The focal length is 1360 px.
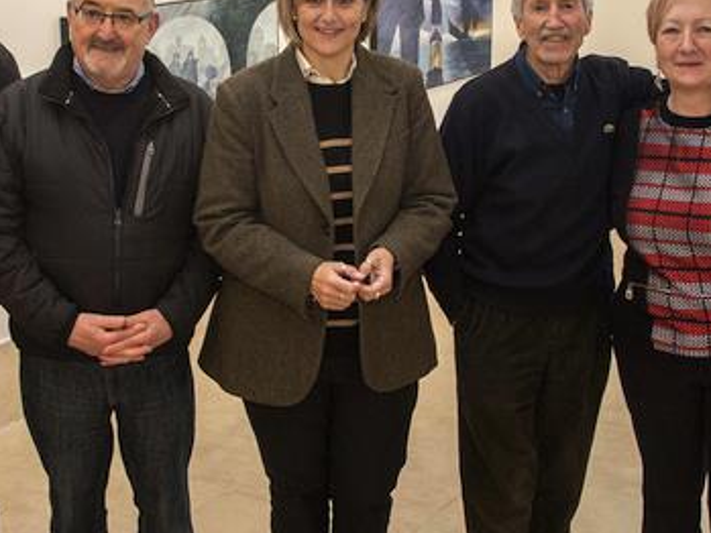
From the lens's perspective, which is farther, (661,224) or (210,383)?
(210,383)

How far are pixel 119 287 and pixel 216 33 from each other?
122 inches

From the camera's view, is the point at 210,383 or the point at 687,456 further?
the point at 210,383

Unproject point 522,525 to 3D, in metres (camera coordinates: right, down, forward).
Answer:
(0.44, 0.69, 3.65)

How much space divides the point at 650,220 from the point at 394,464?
3.04ft

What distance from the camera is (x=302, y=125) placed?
330 centimetres

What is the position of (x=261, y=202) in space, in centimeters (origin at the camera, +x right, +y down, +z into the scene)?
(-23, -16, 334)

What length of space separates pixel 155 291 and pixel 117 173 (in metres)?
0.31

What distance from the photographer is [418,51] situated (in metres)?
7.94

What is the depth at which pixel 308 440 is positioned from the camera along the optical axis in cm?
352

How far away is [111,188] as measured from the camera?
10.8 feet

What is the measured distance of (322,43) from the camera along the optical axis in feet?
10.7

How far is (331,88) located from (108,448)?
1115 millimetres

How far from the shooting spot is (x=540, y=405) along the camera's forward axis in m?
3.61

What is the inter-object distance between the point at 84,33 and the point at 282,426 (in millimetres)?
1100

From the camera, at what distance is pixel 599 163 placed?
3.39 metres

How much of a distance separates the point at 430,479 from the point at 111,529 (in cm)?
121

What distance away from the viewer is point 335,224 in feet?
10.9

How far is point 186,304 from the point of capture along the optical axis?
343cm

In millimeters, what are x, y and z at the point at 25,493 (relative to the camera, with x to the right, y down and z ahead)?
(-1218, 836, 5022)
